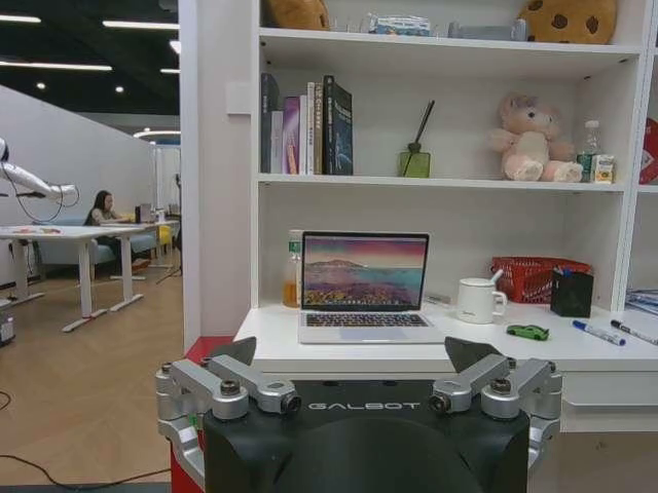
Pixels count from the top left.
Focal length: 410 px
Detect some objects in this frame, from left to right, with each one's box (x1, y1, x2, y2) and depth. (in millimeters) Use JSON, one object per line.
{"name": "book", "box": [260, 73, 280, 173], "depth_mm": 1028}
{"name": "book", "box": [269, 111, 284, 174], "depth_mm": 1067}
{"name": "book", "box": [282, 97, 300, 175], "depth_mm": 1050}
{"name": "silver laptop", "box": [298, 231, 445, 344], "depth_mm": 971}
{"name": "book", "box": [298, 94, 308, 175], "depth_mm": 1053}
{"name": "book", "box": [306, 82, 316, 175], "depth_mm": 1022}
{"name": "book", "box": [314, 83, 324, 175], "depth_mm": 1033}
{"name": "book", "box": [323, 75, 354, 175], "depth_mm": 1084}
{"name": "green reed diffuser", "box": [399, 100, 435, 178], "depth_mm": 1206}
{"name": "white mug", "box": [456, 278, 508, 325], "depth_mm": 938}
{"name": "pink teddy bear", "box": [488, 93, 582, 183], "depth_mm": 1143}
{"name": "red plastic basket", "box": [491, 257, 591, 304], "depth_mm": 1129}
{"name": "green toy car", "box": [506, 325, 549, 341], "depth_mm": 840}
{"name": "black pen holder", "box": [550, 271, 593, 318], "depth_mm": 1011}
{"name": "marker pen", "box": [573, 320, 626, 346], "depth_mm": 835}
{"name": "clear water bottle", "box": [577, 120, 600, 183], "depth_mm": 1115}

